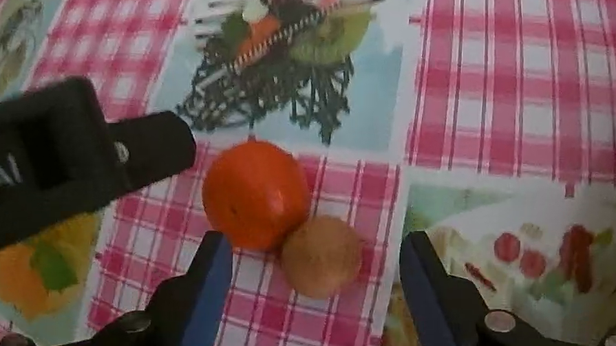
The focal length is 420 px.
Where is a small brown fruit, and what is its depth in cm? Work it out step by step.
Location: (319, 258)
Opposite edges: (288, 281), (354, 232)
Size in pixels = sqrt((354 - 288)**2 + (281 - 232)**2) = 82 px
True size ~ 2.6 cm
Distance from the camera = focal length * true size / size in pixels = 420 * 2.6 / 82 = 13.3 cm
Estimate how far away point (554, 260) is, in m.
0.120
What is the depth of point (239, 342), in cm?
14.1
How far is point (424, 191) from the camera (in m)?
0.143
